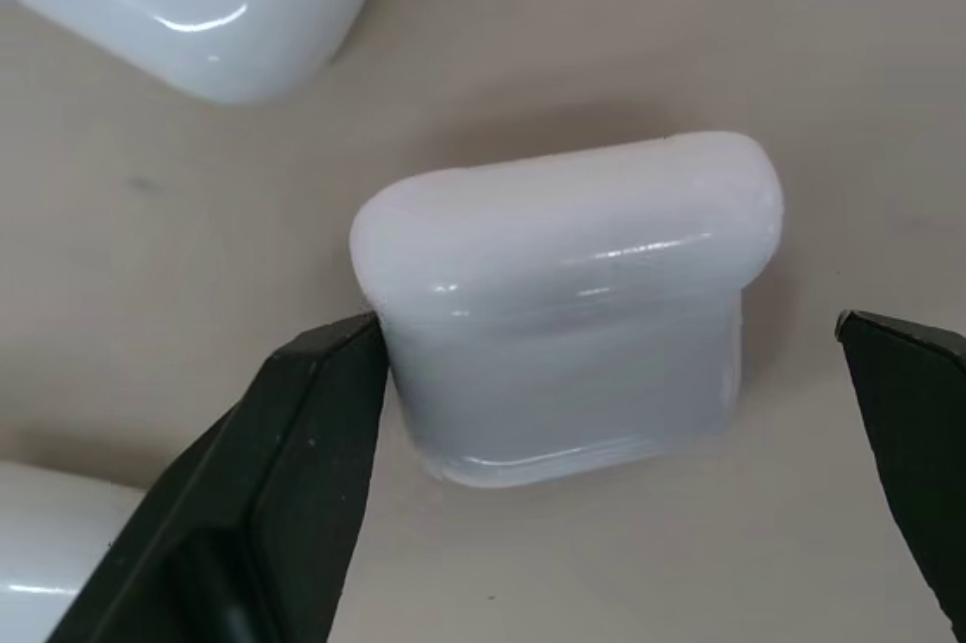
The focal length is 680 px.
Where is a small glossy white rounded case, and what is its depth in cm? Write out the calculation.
Position in the image: (555, 296)
Edges: (387, 341), (741, 288)
Apparent size = √((741 − 387)² + (341 − 288)²) = 358 px
Physical size ≈ 4.5 cm
Distance from the camera = focal length × physical size / apparent size = 680 × 4.5 / 358 = 8.5 cm
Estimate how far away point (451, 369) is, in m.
0.087
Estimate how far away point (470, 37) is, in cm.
8.1
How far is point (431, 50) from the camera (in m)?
0.081
